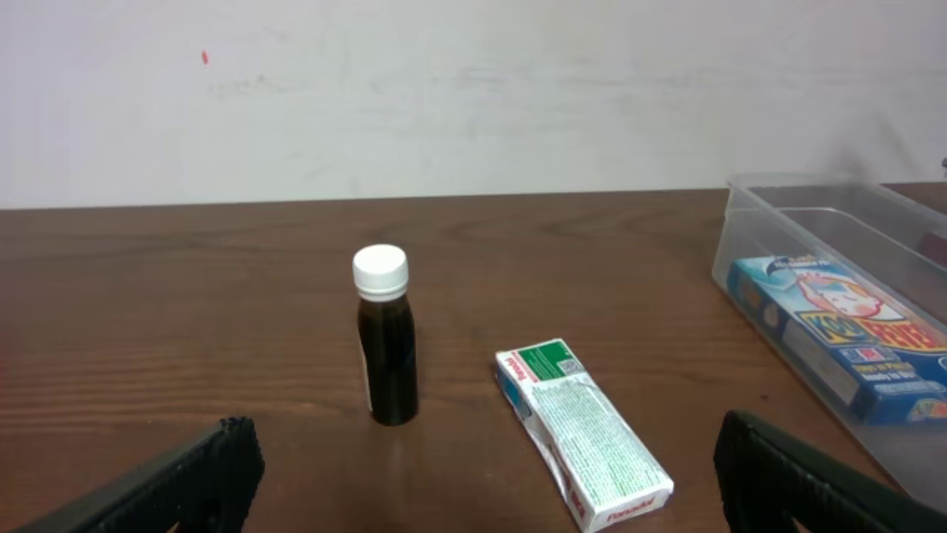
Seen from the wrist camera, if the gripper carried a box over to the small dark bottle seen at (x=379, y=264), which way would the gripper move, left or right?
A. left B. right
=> A.
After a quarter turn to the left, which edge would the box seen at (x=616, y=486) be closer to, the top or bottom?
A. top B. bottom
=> A.
